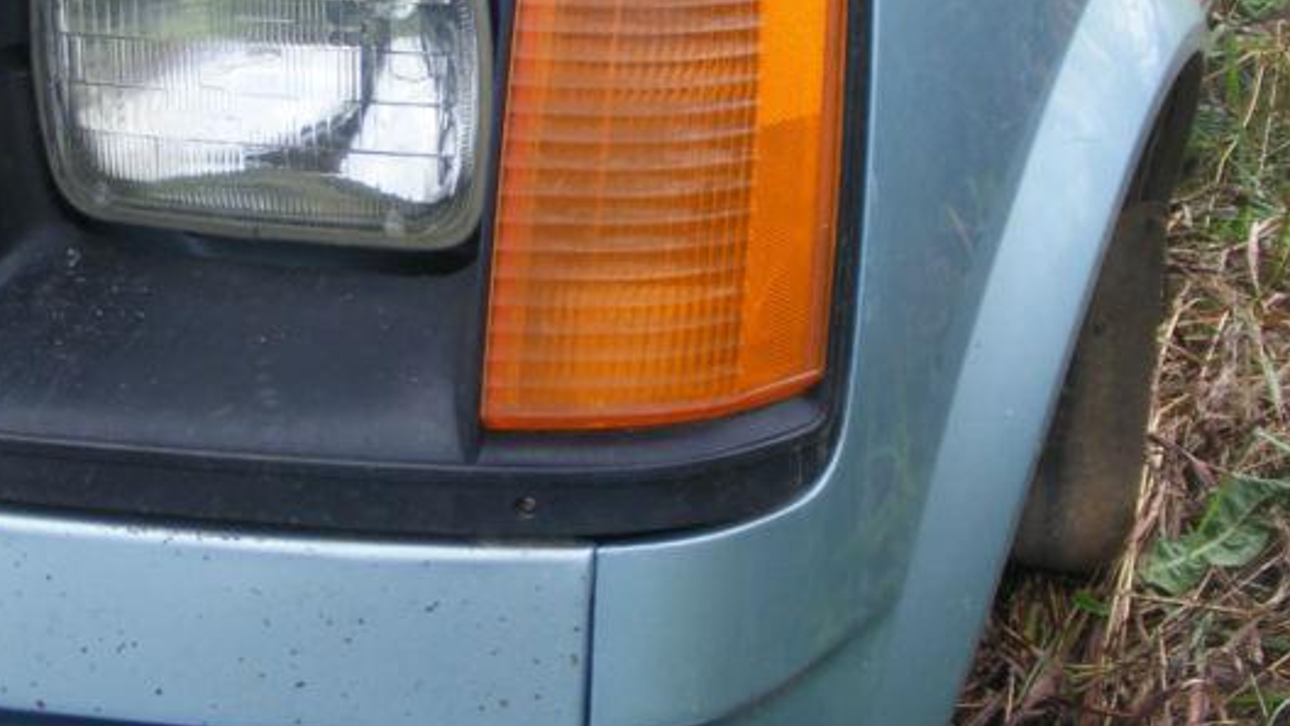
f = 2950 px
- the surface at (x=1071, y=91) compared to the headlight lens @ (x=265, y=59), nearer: the headlight lens @ (x=265, y=59)
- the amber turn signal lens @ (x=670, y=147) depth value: 1.22 m
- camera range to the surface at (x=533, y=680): 1.24 m
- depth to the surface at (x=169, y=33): 1.29 m
